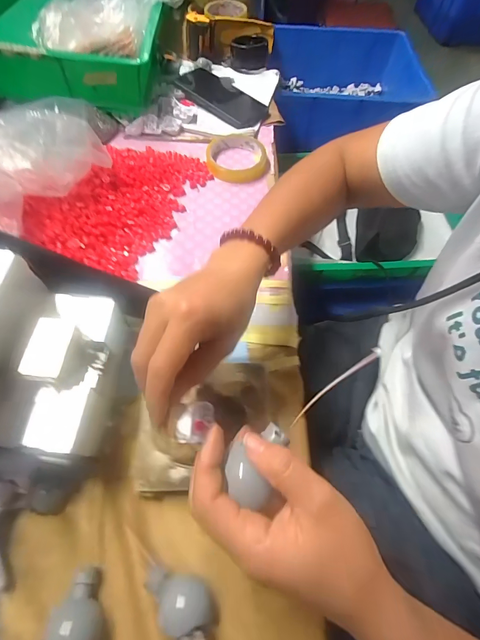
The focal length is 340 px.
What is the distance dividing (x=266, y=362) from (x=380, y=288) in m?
0.528

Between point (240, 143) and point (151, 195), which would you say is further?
point (240, 143)

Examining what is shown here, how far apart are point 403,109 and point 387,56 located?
1.492 feet

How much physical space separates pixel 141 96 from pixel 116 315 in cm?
41.7

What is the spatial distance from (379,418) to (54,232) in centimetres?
43.2

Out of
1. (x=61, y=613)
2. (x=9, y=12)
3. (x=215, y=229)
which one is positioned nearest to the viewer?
(x=61, y=613)

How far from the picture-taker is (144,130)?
514mm

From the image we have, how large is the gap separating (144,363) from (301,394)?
7.38 inches

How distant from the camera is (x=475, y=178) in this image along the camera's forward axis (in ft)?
0.768

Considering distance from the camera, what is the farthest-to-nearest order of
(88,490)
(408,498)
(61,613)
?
1. (408,498)
2. (88,490)
3. (61,613)

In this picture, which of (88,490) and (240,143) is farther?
(240,143)

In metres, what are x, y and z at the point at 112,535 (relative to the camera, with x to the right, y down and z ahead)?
(-0.105, 0.167, 0.301)

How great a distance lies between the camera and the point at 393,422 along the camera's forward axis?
381mm

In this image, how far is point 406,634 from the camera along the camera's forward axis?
0.198 m

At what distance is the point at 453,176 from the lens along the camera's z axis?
24.7 cm

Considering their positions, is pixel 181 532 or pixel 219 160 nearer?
pixel 181 532

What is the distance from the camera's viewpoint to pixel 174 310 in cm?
20.7

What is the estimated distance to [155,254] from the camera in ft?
1.358

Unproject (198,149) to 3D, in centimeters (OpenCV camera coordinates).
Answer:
(-7.0, -28.6, 51.2)

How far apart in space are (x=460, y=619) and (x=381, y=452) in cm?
13.7

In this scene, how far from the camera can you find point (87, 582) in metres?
0.275

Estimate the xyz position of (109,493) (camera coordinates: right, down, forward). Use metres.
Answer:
(-0.113, 0.141, 0.311)

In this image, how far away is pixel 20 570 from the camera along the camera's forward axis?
0.961 ft
